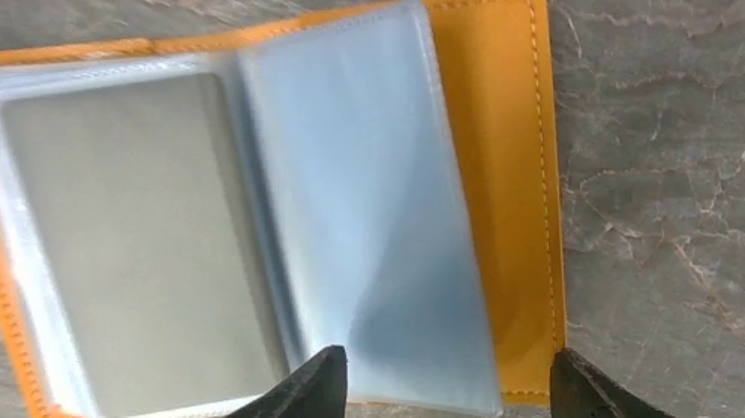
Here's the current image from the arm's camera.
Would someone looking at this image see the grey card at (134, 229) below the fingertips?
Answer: no
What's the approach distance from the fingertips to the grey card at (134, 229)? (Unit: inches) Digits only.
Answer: 1.1
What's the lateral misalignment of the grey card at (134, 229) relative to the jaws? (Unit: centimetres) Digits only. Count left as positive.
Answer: +8.0
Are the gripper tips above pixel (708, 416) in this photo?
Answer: yes
